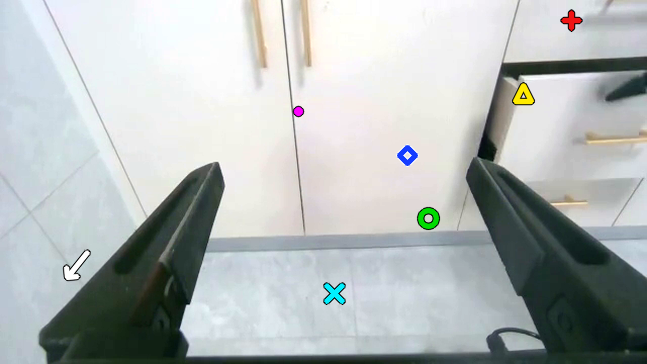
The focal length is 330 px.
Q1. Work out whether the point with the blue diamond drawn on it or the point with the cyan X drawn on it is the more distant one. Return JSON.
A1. {"value": "point with the cyan X drawn on it"}

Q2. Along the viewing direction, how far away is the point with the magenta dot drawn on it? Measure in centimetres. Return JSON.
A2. {"value_cm": 67.0}

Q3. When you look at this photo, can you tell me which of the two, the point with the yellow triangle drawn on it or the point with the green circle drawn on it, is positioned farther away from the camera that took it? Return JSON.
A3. {"value": "point with the green circle drawn on it"}

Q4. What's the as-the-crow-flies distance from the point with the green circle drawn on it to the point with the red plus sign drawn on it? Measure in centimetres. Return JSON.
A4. {"value_cm": 50.5}

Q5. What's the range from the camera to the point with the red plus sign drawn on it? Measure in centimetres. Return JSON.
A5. {"value_cm": 57.8}

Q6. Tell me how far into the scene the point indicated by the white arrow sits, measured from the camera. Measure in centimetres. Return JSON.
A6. {"value_cm": 61.8}

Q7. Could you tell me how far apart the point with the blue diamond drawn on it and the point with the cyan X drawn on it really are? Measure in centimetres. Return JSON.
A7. {"value_cm": 41.5}

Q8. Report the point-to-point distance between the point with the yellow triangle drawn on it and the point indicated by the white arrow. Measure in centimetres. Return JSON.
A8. {"value_cm": 96.0}

